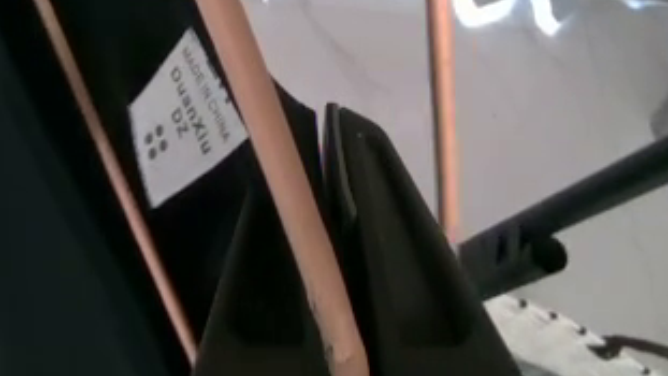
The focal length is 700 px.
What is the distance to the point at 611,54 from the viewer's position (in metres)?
1.55

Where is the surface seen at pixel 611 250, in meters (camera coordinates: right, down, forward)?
(0.522, 0.116, 1.395)

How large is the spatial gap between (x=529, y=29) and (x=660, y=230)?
0.48 metres

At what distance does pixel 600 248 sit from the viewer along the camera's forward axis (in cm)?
139.0

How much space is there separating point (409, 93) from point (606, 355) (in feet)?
2.28

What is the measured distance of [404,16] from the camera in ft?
4.61

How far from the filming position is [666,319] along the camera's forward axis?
138.9 cm

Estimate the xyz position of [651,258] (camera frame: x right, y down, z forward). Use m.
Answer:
(0.608, 0.134, 1.420)

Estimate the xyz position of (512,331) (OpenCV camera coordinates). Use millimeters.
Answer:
(197, 160, 818)

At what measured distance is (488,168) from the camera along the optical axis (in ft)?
4.47

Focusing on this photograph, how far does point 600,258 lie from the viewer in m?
1.38

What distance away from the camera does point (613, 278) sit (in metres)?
1.38

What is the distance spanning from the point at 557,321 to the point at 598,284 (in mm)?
655

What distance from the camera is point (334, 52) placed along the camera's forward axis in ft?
4.33

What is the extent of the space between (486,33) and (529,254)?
1104mm

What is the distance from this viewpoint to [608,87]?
1.52 m
